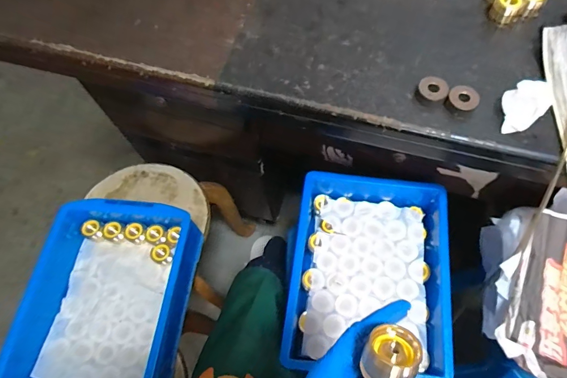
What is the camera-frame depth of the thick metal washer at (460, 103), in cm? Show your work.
Opposite edges: (445, 101), (480, 101)
Physical size across the line of sight ≈ 4.7 cm
Size in the image = 480 − 445 = 35 px
Focal length ≈ 350 px
Distance from the camera = focal length × physical size / size in the image = 350 × 4.7 / 35 = 47.0 cm
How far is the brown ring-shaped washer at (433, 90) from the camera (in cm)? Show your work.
Opposite edges: (416, 89), (449, 89)
Physical size across the line of sight ≈ 4.5 cm
Size in the image = 449 − 416 = 33 px
Distance from the camera = focal length × physical size / size in the image = 350 × 4.5 / 33 = 47.7 cm
